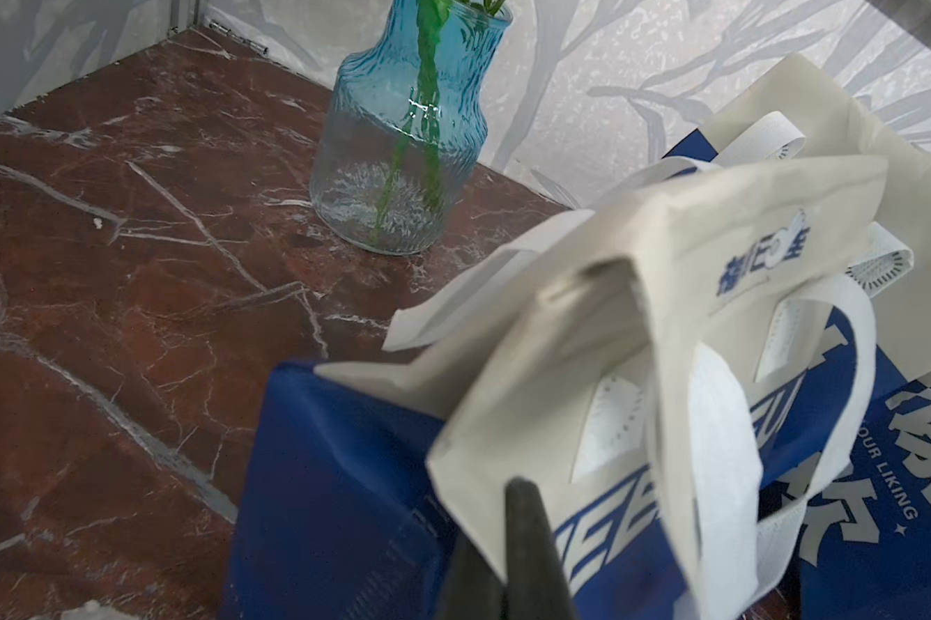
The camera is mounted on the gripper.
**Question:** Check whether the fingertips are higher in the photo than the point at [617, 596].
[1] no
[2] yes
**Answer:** 2

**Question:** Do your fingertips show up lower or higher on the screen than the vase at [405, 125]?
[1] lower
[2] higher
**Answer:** 1

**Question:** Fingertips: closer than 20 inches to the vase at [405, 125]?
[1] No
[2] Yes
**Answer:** 2

